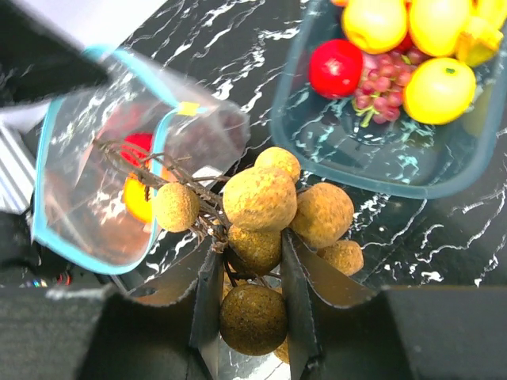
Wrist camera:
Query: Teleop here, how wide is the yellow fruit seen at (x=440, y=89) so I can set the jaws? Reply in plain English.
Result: That'd be about 7.4 cm.
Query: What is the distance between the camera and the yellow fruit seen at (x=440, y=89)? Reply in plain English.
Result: 36.7 cm, roughly.
